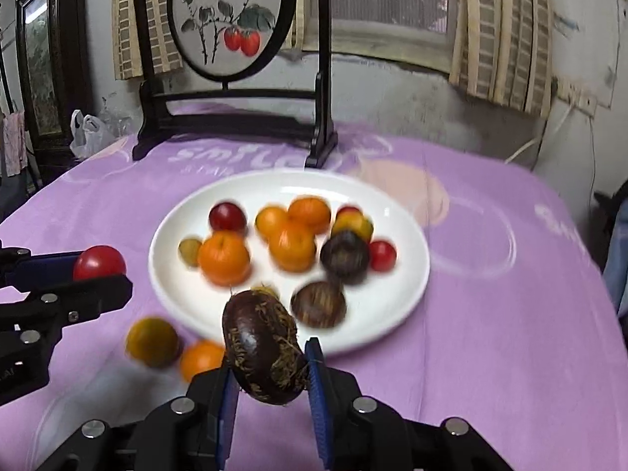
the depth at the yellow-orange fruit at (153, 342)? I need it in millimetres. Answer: 201 mm
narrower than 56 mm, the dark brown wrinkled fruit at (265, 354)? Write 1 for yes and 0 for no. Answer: 1
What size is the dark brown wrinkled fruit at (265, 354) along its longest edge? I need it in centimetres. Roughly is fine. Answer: 4 cm
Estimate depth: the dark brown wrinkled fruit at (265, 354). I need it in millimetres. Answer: 96 mm
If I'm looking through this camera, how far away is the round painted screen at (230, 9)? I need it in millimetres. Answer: 334 mm
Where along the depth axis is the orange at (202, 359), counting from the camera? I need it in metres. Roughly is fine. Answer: 0.19 m
